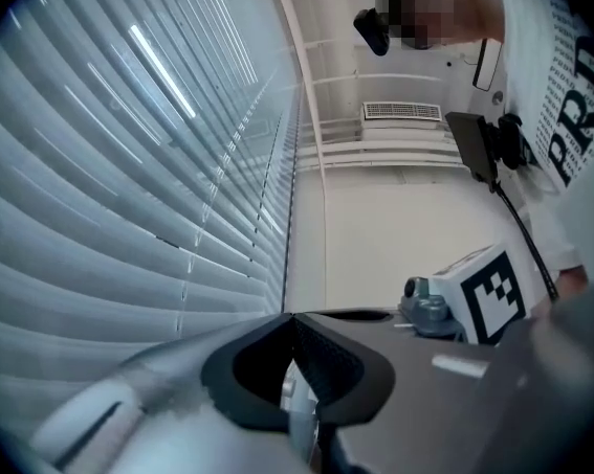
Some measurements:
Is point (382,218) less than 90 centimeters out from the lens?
No
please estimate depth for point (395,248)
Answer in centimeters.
Roughly 149.0 centimeters from the viewpoint.
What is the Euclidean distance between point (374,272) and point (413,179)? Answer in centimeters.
About 139.5 centimeters apart.
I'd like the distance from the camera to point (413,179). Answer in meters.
Looks like 1.772 meters.
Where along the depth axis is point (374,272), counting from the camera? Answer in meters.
Somewhere near 1.440 meters.
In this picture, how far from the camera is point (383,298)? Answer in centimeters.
Around 134.0 centimeters.
